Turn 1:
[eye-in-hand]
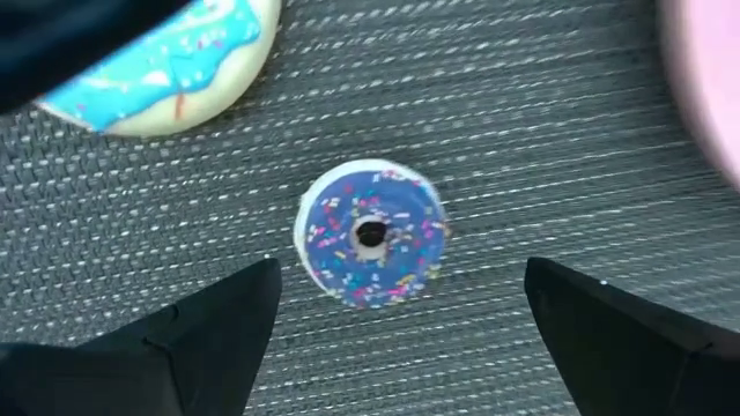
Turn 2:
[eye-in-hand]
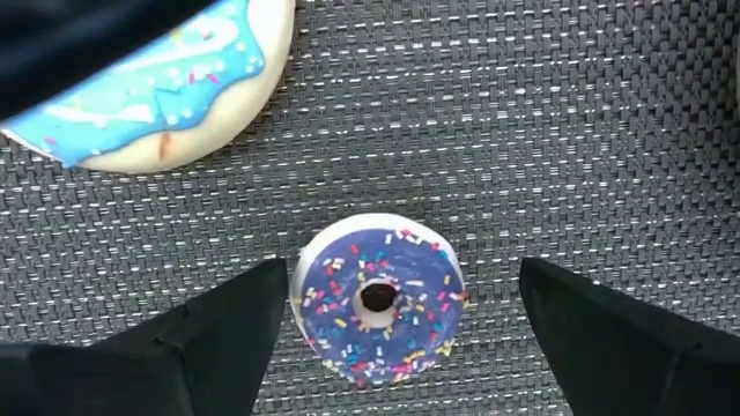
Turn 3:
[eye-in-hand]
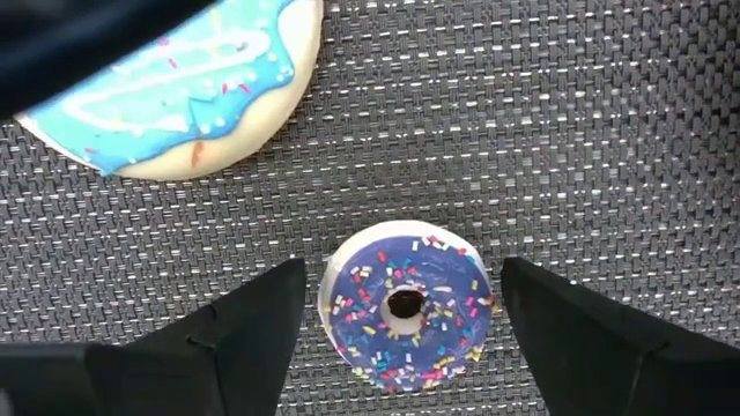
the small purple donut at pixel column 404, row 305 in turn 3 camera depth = 10.3 centimeters
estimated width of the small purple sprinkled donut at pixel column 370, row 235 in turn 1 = 4.9 centimeters
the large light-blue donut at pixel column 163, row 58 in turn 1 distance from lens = 9.0 centimeters
